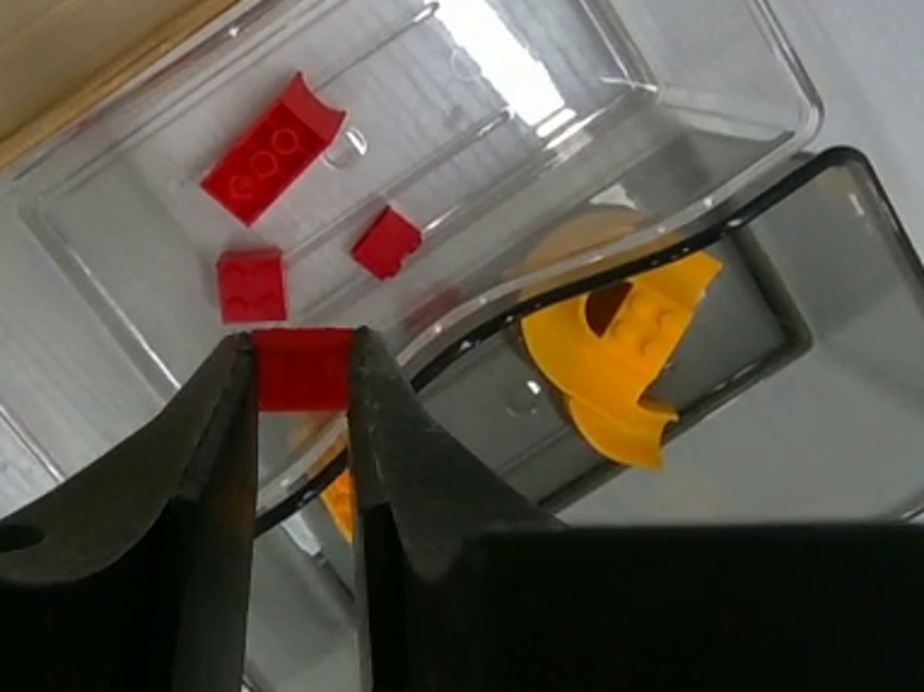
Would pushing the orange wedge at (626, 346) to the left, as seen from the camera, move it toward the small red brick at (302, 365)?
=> Yes.
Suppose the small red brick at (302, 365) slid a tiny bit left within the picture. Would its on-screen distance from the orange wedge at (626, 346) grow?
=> Yes.
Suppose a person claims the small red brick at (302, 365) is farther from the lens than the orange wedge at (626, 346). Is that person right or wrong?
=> Wrong.
